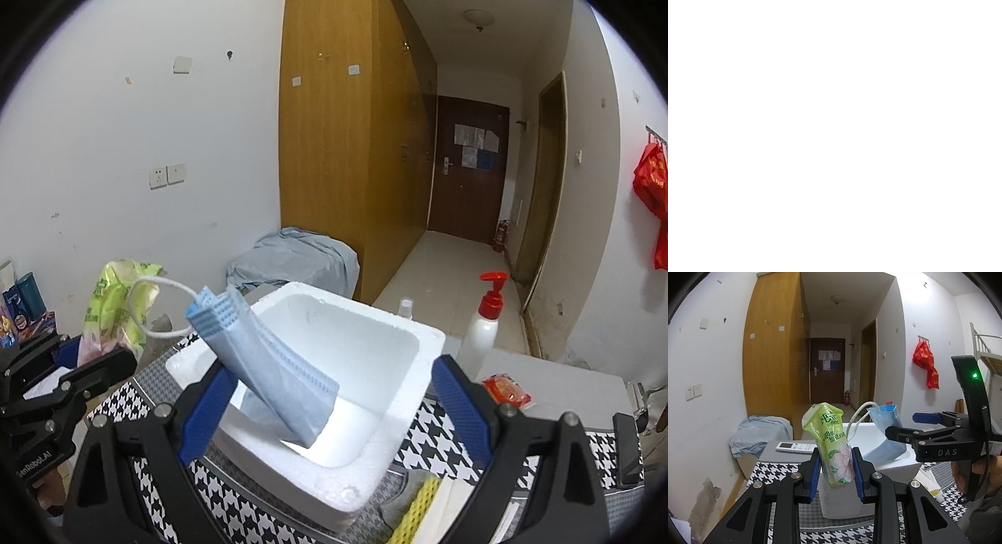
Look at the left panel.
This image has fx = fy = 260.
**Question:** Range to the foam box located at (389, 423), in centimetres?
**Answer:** 13.8 centimetres.

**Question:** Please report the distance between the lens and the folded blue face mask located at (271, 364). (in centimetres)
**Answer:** It's roughly 10.8 centimetres from the lens.

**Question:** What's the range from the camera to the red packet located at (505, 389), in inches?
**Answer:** The red packet located at (505, 389) sits about 11.7 inches away.

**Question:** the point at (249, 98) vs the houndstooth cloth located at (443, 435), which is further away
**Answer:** The point at (249, 98) is further away.

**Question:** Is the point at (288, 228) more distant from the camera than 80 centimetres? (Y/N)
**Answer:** Y

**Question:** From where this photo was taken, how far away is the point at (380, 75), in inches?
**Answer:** The depth is 40.4 inches.

